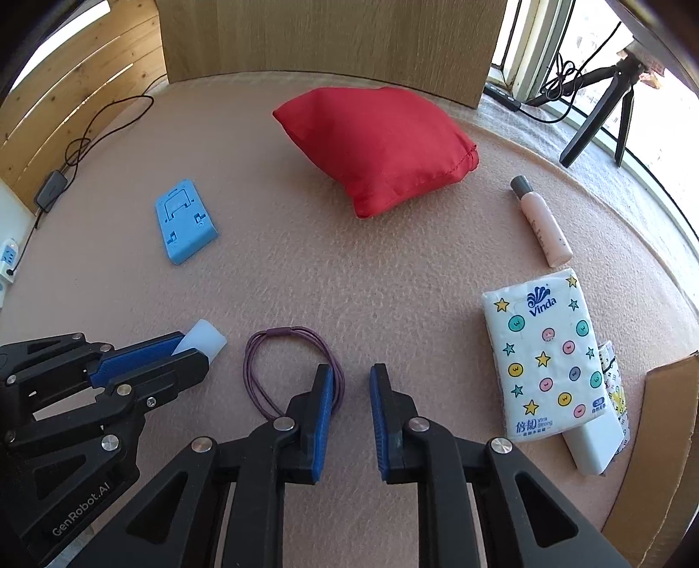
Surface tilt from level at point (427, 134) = 21 degrees
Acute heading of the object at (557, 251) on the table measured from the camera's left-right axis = 78 degrees
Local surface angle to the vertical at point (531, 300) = 63 degrees
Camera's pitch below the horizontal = 66 degrees
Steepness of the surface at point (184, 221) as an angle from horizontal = 3 degrees
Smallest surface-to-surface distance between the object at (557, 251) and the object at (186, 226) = 7.9 in
